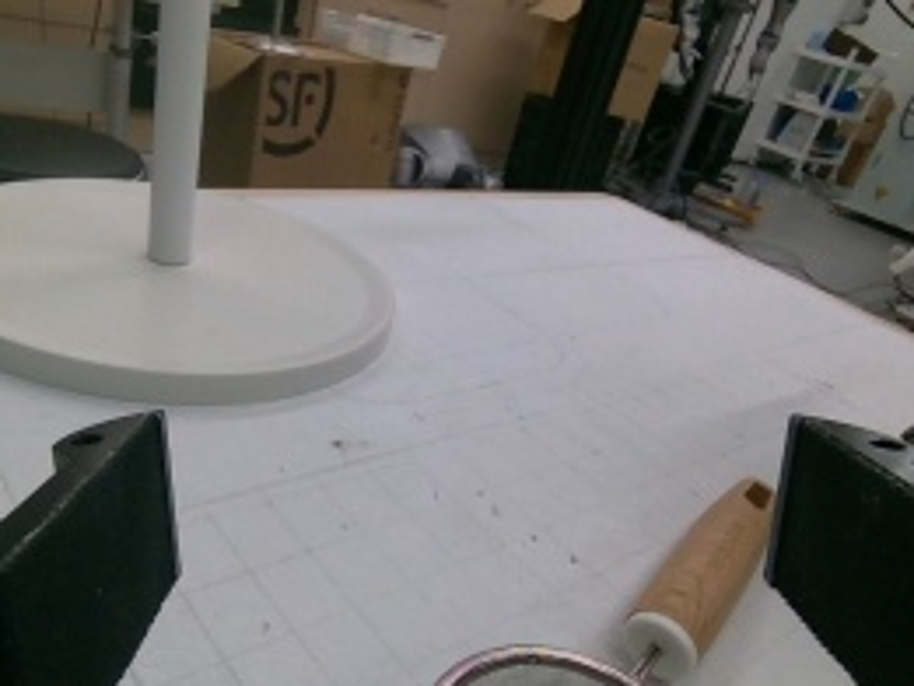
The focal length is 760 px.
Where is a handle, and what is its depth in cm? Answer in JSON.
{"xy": [684, 603], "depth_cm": 21.2}
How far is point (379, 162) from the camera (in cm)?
203.5
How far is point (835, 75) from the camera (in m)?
4.784
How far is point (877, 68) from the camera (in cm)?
463.9
